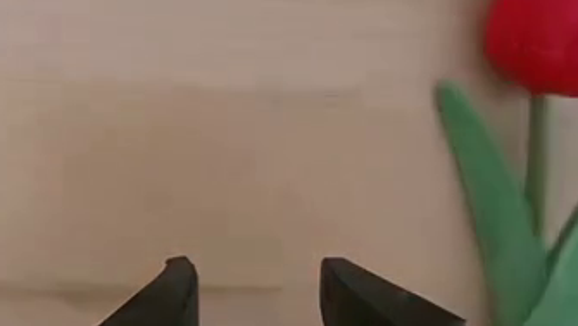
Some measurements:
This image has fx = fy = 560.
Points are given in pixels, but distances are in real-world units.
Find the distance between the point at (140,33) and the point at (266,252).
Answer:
0.057 m
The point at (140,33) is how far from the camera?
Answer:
0.120 m
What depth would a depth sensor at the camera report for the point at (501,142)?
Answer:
0.148 m
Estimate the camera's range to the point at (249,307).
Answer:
0.130 m
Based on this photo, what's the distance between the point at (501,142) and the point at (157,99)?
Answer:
0.086 m
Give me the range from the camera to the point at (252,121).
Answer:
0.128 m
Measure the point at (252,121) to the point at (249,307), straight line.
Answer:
0.044 m
